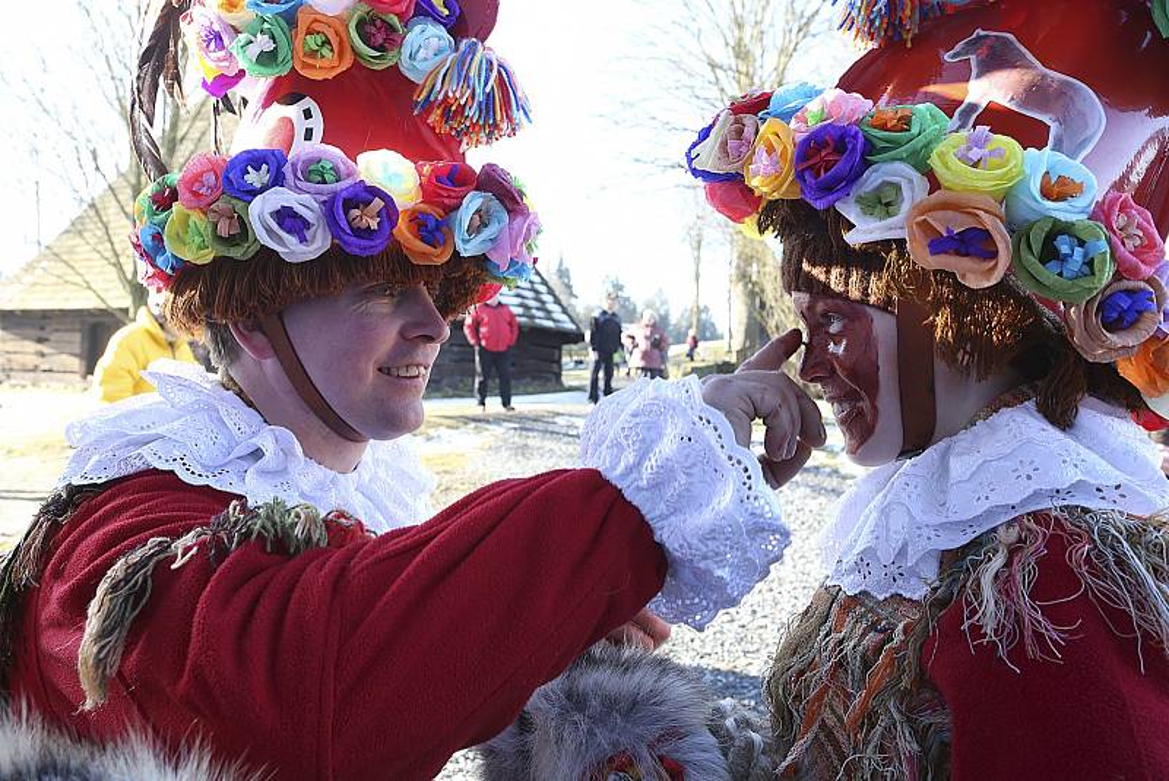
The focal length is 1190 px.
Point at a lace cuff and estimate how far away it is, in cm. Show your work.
Position in the image: (688, 493)
Edge pixels: (633, 385), (744, 595)
Size in the image = √((744 − 633)² + (595 − 385)²) = 238 px
Physical size ≈ 14.8 cm
Distance from the camera = focal length × physical size ÷ size in the image = 1190 × 14.8 ÷ 238 = 74.0 cm
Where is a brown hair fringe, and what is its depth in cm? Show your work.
Position in the image: (952, 309)
Edge pixels: (759, 218), (1144, 408)
Size in the image = √((1144 − 759)² + (408 − 218)²) = 429 px
Physical size ≈ 31.0 cm
Distance from the camera = focal length × physical size ÷ size in the image = 1190 × 31.0 ÷ 429 = 86.0 cm
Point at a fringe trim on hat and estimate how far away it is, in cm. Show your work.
Position in the image: (307, 283)
Edge pixels: (170, 294), (485, 271)
Size in the image = √((485 − 170)² + (294 − 271)²) = 316 px
Physical size ≈ 26.9 cm
Distance from the camera = focal length × physical size ÷ size in the image = 1190 × 26.9 ÷ 316 = 101.3 cm
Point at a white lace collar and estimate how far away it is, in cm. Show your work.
Position in the image: (240, 452)
Edge pixels: (73, 423), (427, 493)
Size in the image = √((427 − 73)² + (493 − 423)²) = 361 px
Physical size ≈ 29.0 cm
Distance from the camera = focal length × physical size ÷ size in the image = 1190 × 29.0 ÷ 361 = 95.6 cm
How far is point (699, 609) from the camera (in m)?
0.744
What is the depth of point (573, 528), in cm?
71.0
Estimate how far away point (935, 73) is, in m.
0.875
